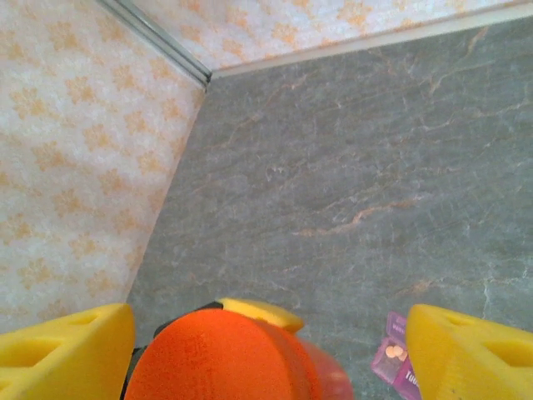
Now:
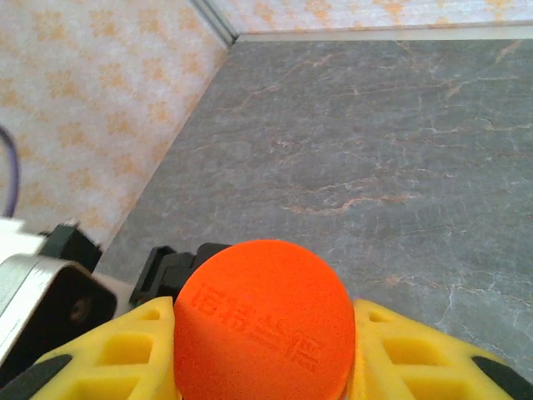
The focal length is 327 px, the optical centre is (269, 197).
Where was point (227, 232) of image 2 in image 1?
[242, 269]
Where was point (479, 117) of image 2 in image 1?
[467, 106]
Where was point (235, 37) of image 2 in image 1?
[208, 75]
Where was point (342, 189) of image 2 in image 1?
[349, 203]
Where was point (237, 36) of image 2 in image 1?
[211, 74]
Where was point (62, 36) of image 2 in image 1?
[42, 109]
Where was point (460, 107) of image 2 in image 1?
[446, 100]
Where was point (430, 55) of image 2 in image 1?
[403, 56]
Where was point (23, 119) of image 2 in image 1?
[17, 198]
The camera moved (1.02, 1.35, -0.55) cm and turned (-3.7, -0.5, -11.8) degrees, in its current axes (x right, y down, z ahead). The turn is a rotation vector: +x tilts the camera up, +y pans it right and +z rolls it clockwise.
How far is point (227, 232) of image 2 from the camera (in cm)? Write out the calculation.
Same point in image 1: (242, 269)
Lens distortion: small
With the camera's turn undone = (242, 269) rotated by (3.7, 0.5, 11.8) degrees = (233, 241)
Parallax in y = 241 - 232 = 9 px, too small to triangulate
Depth ≈ 52.5 cm
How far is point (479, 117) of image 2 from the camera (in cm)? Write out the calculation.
Same point in image 1: (467, 106)
Lens distortion: small
With the camera's turn undone = (467, 106) rotated by (3.7, 0.5, 11.8) degrees = (491, 126)
Parallax in x = 491 - 479 = 12 px
Pixels from centre = 491 - 269 = 222 px
Depth = (focal length · move right - pixels from centre · move ahead) / parallax = (327 · 1.02 - 222 · (-0.55)) / 12 = (333.54 - (-122.1)) / 12 = 455.64 / 12 = 38.0 cm
